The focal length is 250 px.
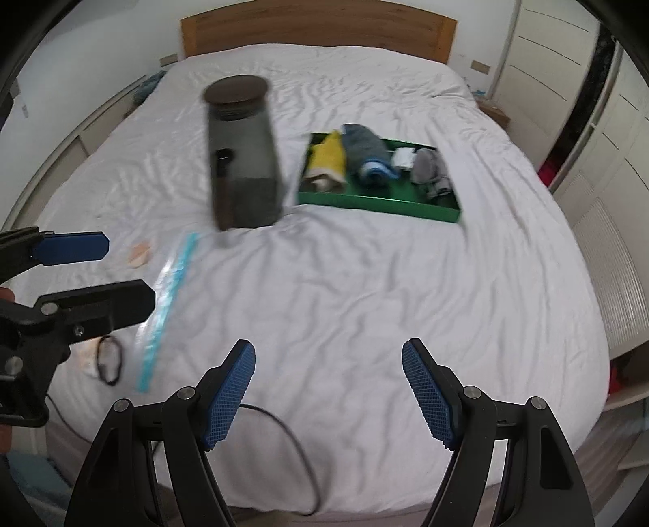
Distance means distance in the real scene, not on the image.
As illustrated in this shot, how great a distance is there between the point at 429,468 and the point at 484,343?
0.173 m

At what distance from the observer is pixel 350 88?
0.737m

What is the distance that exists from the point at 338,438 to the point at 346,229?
0.897 ft

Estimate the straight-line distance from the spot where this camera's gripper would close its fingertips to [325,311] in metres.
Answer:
0.169

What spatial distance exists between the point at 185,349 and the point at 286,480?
185 mm

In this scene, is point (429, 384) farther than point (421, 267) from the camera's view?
No

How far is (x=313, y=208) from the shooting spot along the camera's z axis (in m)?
0.383

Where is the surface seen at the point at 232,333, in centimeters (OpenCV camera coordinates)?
(-10.6, 7.1, 27.4)

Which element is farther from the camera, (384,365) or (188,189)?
(188,189)

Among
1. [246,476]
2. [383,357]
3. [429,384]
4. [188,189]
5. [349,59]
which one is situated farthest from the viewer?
[349,59]

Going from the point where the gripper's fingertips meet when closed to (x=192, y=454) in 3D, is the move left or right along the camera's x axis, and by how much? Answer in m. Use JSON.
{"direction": "left", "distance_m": 0.034}

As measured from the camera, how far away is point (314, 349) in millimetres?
274

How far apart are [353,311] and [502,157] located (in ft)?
2.255

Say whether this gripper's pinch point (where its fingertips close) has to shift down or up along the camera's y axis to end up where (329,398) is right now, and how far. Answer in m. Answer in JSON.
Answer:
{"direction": "down", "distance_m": 0.097}

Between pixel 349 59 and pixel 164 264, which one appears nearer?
pixel 164 264

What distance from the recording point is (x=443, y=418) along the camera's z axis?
0.214 ft

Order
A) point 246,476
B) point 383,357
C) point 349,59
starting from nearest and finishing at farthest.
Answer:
point 246,476, point 383,357, point 349,59

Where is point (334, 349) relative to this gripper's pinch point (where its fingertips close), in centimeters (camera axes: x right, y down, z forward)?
(1.0, 5.0, 14.5)

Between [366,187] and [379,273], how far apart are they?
6.74 inches

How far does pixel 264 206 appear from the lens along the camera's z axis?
1.094ft

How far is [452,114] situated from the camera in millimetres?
702

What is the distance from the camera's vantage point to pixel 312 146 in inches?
18.17

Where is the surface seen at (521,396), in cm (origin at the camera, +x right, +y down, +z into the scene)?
(26.6, 16.9, 23.5)

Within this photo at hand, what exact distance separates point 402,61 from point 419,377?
1429 millimetres

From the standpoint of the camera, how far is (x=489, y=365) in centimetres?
26.2

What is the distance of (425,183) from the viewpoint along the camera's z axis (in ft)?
1.281

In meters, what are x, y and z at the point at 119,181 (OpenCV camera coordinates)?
(-0.477, -0.211, 0.414)
